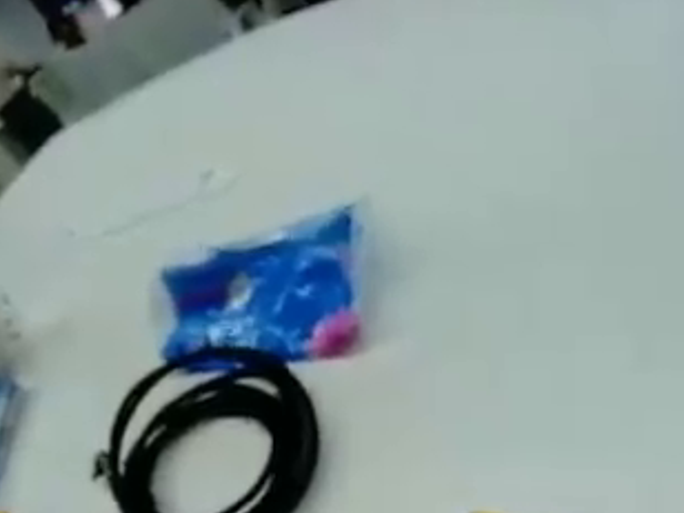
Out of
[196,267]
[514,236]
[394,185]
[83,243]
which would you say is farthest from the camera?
[83,243]

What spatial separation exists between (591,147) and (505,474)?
0.223 metres

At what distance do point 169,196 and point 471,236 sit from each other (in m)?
0.311

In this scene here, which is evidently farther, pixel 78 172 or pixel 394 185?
pixel 78 172

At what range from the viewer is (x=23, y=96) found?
283.3 centimetres

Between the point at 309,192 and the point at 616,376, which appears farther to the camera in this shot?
the point at 309,192

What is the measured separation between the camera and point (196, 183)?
44.8 cm

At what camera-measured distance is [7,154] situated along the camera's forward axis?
11.157ft

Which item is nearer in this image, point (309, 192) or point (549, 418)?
point (549, 418)

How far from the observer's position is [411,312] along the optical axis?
0.797 ft

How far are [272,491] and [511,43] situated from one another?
1.501ft

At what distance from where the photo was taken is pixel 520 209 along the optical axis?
0.876 ft

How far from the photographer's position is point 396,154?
1.159ft

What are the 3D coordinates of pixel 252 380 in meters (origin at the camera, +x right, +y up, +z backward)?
(-0.047, -0.067, -0.244)

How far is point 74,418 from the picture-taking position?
0.881 feet

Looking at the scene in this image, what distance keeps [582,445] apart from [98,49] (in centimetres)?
124.6

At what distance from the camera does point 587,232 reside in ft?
0.780

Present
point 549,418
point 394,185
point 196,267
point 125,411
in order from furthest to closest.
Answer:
point 394,185 > point 196,267 > point 125,411 > point 549,418

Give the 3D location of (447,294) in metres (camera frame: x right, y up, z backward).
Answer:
(0.056, -0.018, -0.243)

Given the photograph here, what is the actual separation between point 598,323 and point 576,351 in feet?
0.065

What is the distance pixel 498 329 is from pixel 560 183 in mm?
115

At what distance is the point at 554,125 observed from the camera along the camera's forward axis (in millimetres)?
314

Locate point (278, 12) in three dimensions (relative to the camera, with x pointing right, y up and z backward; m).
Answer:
(-0.295, 1.463, -2.534)
